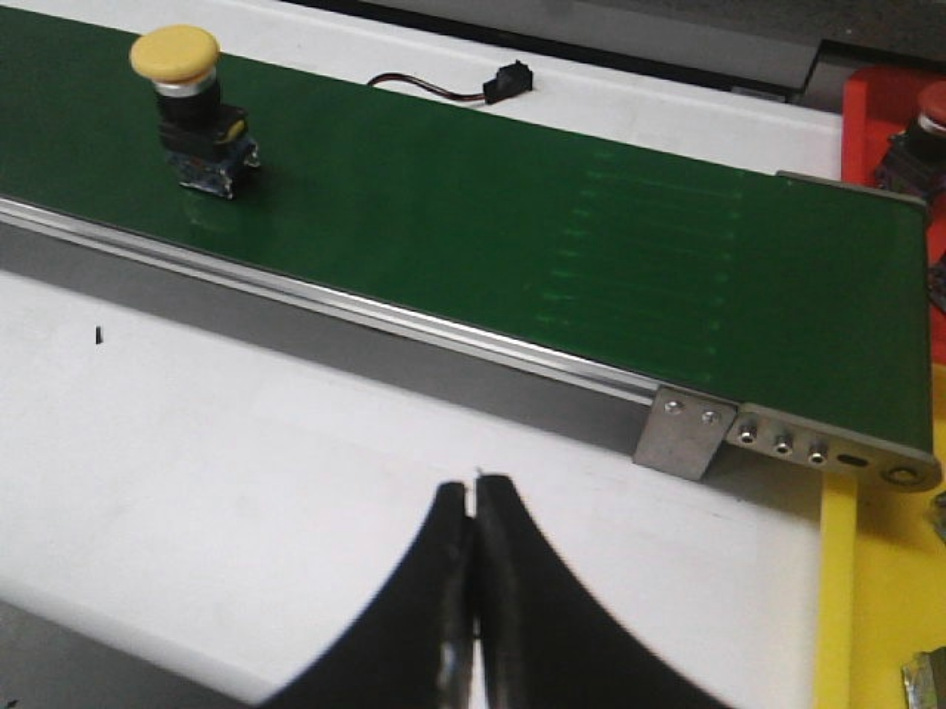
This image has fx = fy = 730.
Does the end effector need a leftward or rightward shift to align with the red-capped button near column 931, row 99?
Right.

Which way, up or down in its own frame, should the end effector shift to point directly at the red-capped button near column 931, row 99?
Up.

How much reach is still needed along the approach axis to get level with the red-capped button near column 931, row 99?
34.0 cm.

